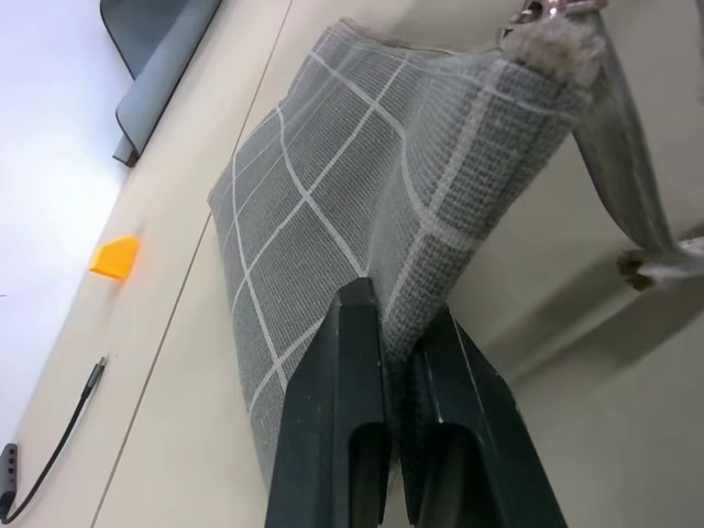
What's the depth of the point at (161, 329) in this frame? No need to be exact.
The depth is 0.30 meters.

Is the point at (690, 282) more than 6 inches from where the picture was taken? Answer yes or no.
no

